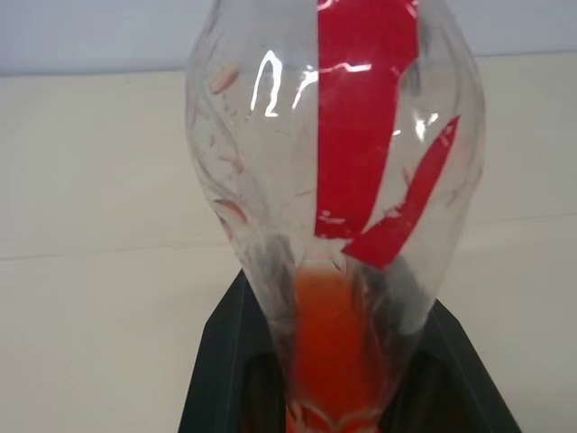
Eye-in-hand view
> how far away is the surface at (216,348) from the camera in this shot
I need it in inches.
2.5 in or so.
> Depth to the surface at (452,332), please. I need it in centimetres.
Roughly 7.0 cm from the viewpoint.
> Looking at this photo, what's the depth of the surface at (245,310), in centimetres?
Depth: 6.9 cm.
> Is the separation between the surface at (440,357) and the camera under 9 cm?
Yes
